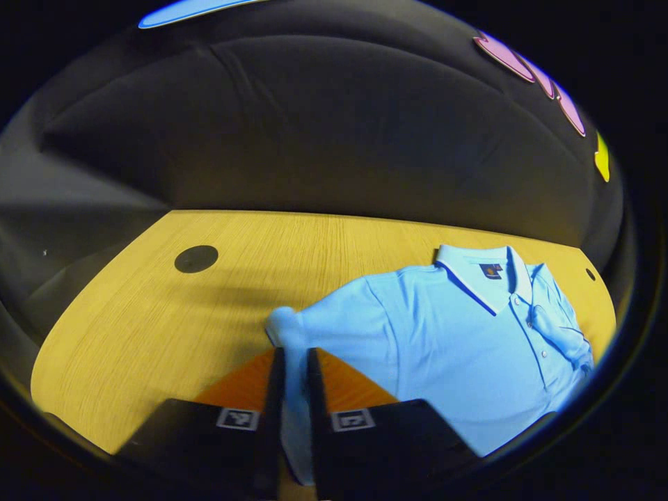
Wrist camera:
1. Work out how far the light blue short-sleeved polo shirt near (458, 335) is from the surface at (250, 228).
Options: 273 mm | 149 mm | 81 mm
273 mm
2. From the camera, how far is the pale wooden table near (167, 313)?
Options: 158 mm | 110 mm
158 mm
3. Next, the distance between the surface at (389, 153) and the pale wooden table near (167, 313).
Options: 291 mm | 157 mm
291 mm
4. what's the real distance the surface at (456, 308) to the surface at (229, 348)
Options: 112 mm | 207 mm
207 mm
5. Looking at this photo, what's the depth of the surface at (181, 214)?
Options: 187 mm | 291 mm
291 mm
